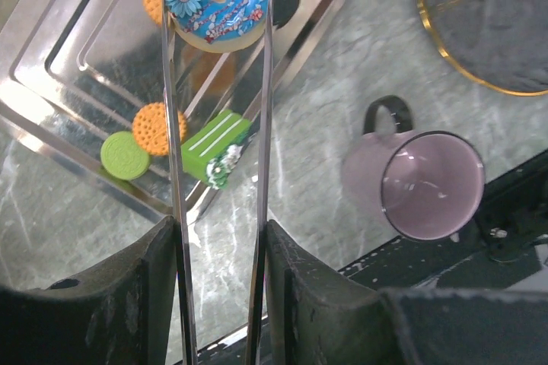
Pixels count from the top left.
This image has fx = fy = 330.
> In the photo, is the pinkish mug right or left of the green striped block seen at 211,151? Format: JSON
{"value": "right"}
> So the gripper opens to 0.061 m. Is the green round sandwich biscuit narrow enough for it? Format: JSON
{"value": true}
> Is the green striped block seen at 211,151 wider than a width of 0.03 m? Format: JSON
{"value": true}
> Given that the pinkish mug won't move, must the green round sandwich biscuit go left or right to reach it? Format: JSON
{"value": "right"}
